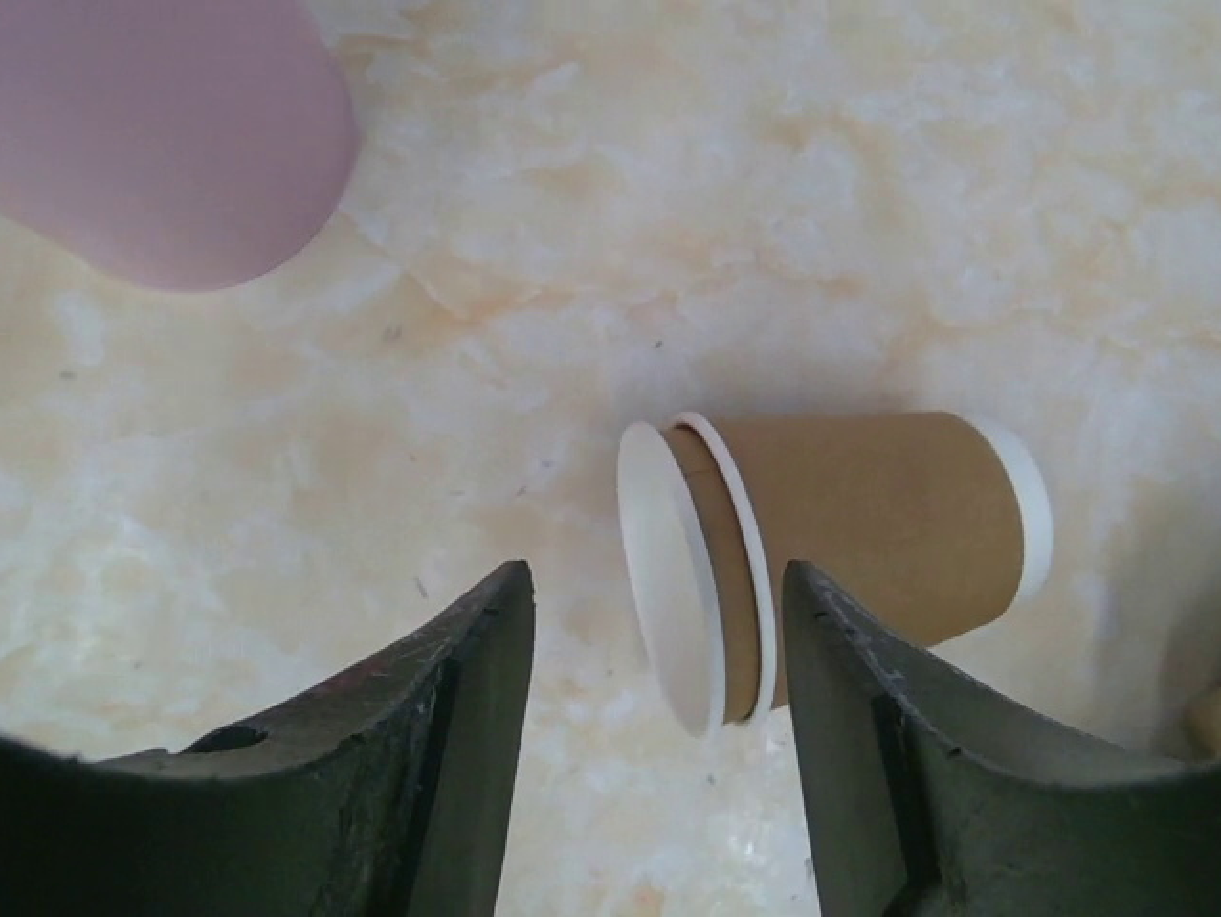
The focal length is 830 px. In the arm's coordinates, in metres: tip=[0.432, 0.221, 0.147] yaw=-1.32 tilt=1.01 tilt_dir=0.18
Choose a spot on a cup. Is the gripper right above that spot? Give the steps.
Cup: pixel (896, 496)
Spot straight below the gripper: (619, 576)
Error right in the picture ~ 0.069 m
Error up in the picture ~ 0.022 m
Picture right, in the arm's axes = (cos(yaw), sin(yaw)) = (cos(-1.32), sin(-1.32)) = (0.248, -0.969)
Picture up, in the arm's axes = (-sin(yaw), cos(yaw)) = (0.969, 0.248)
Move = error right * picture right + error up * picture up = 0.069 * (0.248, -0.969) + 0.022 * (0.969, 0.248) = (0.038, -0.061) m
Goal = tip + move = (0.432, 0.221) + (0.038, -0.061) = (0.470, 0.160) m
Length of the move = sqrt(0.038**2 + (-0.061)**2) = 0.072 m
Lined up (within 0.02 m)? 0.072 >= 0.02, so no
